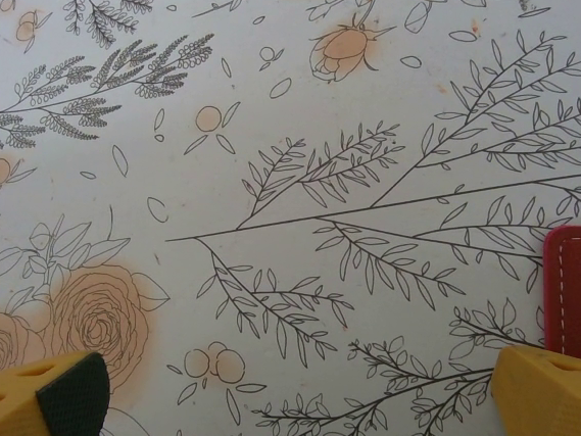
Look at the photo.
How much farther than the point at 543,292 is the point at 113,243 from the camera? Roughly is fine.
4 centimetres

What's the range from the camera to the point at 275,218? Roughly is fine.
12 centimetres

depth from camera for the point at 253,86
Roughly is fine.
13 centimetres

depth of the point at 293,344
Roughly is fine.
11 centimetres

